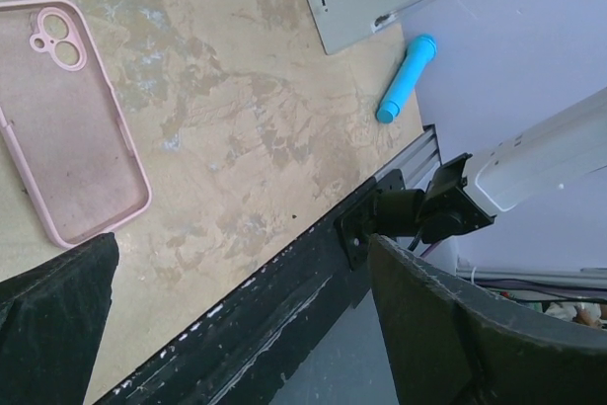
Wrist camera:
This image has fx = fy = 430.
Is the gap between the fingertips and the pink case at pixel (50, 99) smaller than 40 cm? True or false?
true
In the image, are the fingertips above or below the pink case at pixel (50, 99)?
below
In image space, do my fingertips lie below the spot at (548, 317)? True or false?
false
